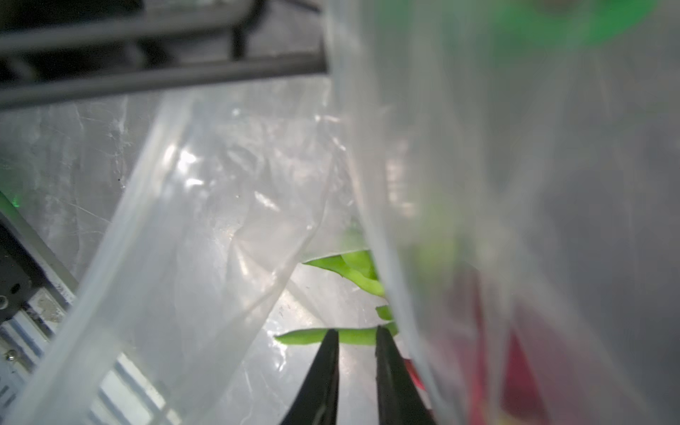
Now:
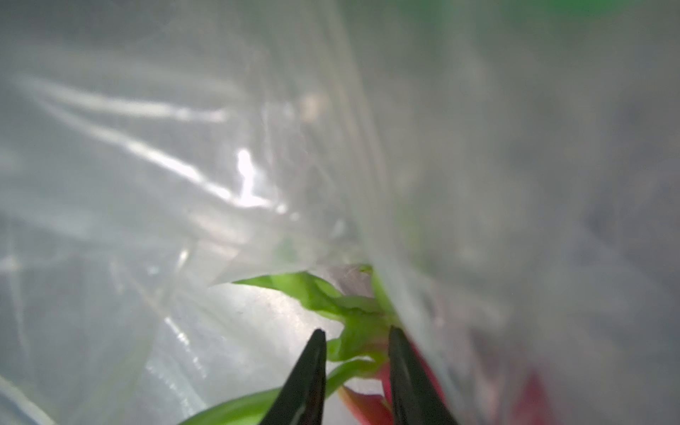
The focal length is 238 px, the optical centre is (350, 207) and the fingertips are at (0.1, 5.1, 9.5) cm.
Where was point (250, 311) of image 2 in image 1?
[314, 286]
